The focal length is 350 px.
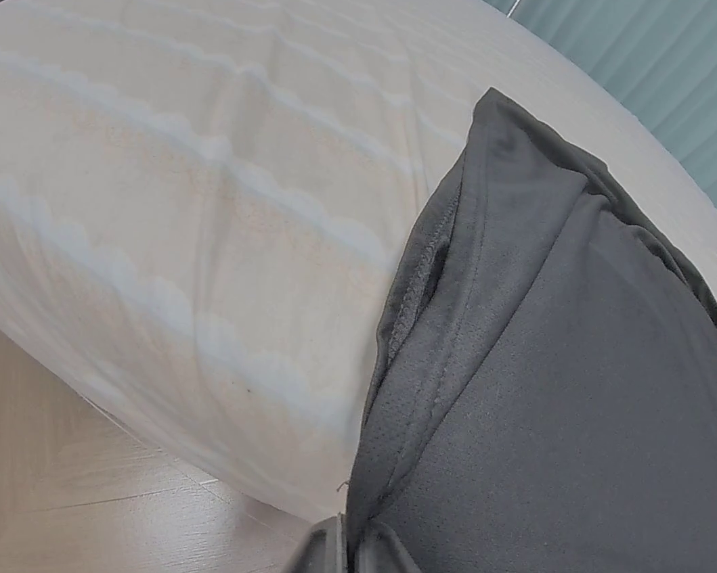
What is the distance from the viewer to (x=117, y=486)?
0.37 metres

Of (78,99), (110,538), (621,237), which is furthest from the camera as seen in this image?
(110,538)

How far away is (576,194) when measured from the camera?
0.850ft

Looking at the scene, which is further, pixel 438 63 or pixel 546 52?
pixel 546 52

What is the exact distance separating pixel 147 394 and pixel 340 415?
11.7cm

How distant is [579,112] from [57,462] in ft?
3.17

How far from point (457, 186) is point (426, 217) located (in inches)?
1.64

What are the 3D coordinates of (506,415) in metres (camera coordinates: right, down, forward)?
(0.070, 0.059, 0.151)

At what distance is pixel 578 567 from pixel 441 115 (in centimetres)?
31.9

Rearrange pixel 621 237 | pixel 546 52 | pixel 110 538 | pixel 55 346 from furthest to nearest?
pixel 546 52 > pixel 110 538 > pixel 621 237 > pixel 55 346

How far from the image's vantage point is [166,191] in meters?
0.14

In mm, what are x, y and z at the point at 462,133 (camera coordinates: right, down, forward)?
(82, -123, 267)

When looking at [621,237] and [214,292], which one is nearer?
[214,292]

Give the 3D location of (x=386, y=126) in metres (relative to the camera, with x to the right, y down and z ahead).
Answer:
(0.019, -0.109, 0.231)

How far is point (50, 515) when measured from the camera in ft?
1.02

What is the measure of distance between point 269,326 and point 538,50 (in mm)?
990

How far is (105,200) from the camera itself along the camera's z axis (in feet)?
0.45

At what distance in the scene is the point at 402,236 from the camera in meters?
0.18

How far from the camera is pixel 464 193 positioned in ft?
0.65

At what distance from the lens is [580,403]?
0.17 m

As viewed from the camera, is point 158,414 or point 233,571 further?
point 233,571

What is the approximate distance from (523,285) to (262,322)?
0.447 ft

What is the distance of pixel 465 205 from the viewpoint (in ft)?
0.62
